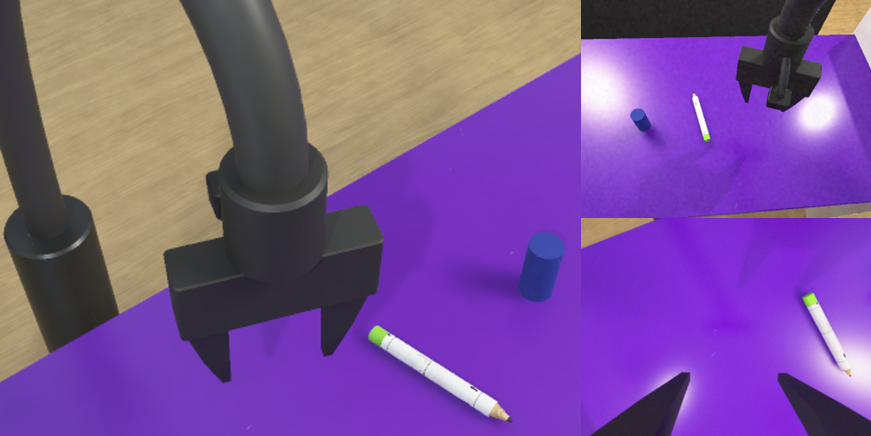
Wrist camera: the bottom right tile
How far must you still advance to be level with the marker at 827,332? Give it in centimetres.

10 centimetres.

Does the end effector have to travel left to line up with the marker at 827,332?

No.

